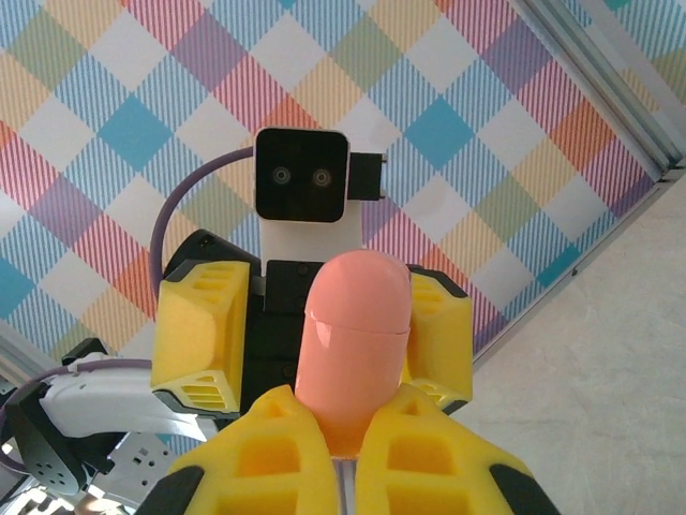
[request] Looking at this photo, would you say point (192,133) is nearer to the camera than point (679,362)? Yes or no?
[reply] no
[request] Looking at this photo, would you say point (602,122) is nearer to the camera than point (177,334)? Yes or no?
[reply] no
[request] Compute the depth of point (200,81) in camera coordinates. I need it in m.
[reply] approx. 0.663 m
